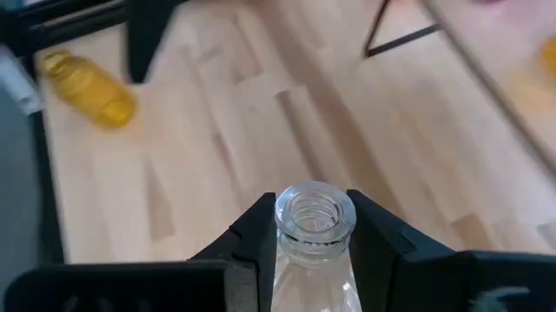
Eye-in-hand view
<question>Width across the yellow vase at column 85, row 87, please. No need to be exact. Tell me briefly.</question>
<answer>In reality, the yellow vase at column 85, row 87 is 5 cm wide.</answer>
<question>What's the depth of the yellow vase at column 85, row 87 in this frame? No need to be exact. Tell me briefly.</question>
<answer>The yellow vase at column 85, row 87 lies at roughly 32 cm from the camera.</answer>
